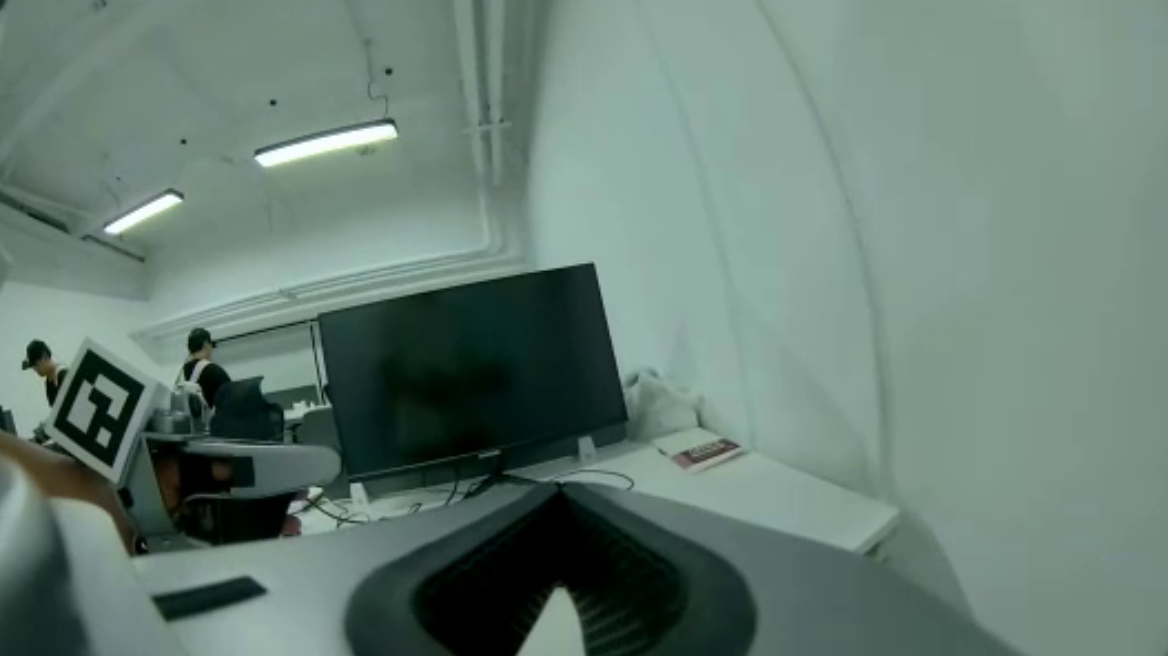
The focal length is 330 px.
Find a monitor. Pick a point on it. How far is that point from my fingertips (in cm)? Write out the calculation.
Where the fingertips would meet: at (547, 469), depth ≈ 10.7 cm
Monitor: at (470, 366), depth ≈ 64.3 cm
Forward = object depth - fingertip depth = 64.3 - 10.7 = 53.6 cm
Right of the fingertips ≈ -18.4 cm
Down from the fingertips ≈ 5.6 cm
Straight-line distance = sqrt(forward^2 + right^2 + down^2) = sqrt(53.6^2 + (-18.4)^2 + 5.6^2) = 56.9 cm
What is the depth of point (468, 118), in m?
2.258
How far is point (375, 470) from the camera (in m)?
0.575
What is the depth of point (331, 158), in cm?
268.1
